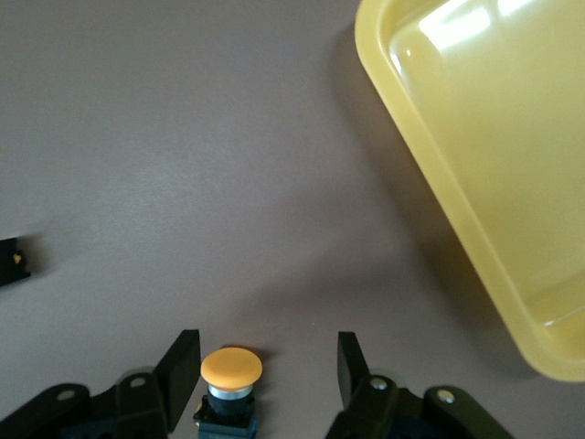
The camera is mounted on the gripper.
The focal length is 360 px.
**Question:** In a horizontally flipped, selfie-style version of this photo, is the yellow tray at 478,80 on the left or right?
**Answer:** Left.

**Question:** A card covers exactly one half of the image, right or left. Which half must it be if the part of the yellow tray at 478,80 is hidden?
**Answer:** Right.

